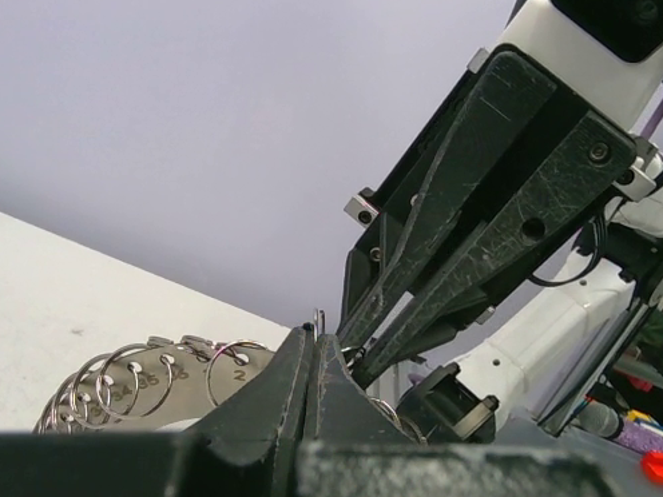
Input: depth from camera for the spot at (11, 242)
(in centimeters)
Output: Approximately 67.0 centimeters.
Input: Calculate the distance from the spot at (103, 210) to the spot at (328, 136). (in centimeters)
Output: Somewhere around 34.4 centimeters.
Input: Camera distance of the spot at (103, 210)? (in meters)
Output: Maybe 0.766 meters.
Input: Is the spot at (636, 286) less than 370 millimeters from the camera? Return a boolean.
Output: False
